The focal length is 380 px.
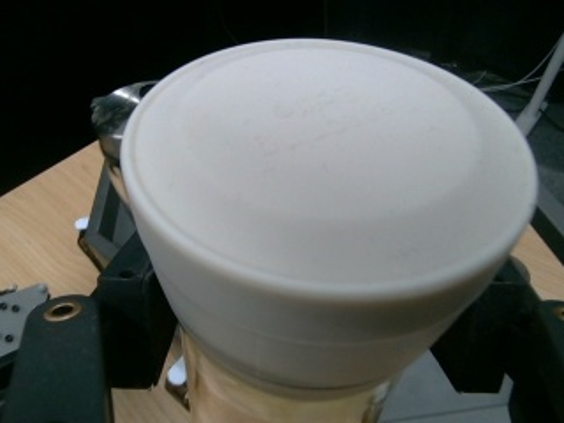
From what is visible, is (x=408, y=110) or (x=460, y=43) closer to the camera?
(x=408, y=110)

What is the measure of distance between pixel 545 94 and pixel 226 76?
197.7 cm

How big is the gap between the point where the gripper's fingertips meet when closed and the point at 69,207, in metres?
0.412

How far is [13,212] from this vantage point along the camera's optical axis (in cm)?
43.3

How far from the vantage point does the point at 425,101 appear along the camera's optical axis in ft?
0.219

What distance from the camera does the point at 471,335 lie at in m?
0.074

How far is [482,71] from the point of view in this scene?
6.336 feet

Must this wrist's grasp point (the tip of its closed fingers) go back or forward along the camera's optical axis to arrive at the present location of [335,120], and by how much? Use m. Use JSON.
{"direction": "back", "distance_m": 0.050}

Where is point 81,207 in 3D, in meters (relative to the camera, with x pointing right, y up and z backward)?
(-0.236, 0.005, -0.437)

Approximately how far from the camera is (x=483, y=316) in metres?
0.073

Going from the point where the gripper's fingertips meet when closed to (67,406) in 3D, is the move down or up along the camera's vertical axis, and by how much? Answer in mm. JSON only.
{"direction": "down", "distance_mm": 18}

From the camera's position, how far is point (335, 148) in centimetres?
5.9

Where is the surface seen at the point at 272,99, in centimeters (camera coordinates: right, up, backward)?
(-0.2, 1.9, -6.5)

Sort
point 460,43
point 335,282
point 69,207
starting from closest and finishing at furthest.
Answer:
point 335,282
point 69,207
point 460,43

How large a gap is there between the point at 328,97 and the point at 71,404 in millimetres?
59

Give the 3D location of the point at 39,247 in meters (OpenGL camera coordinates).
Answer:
(-0.259, -0.039, -0.392)

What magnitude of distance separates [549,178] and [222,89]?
1.726m

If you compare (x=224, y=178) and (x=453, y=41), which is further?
(x=453, y=41)

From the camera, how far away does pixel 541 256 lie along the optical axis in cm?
36.1

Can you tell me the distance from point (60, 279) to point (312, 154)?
1.261 ft

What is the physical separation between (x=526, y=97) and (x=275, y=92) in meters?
2.149

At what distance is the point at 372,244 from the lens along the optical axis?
0.049m

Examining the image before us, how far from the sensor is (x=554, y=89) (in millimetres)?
1834

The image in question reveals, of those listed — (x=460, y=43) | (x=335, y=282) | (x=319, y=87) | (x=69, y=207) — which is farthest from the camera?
(x=460, y=43)

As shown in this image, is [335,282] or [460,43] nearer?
[335,282]

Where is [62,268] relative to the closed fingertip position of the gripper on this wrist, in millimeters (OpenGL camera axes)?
(-223, -51, -259)
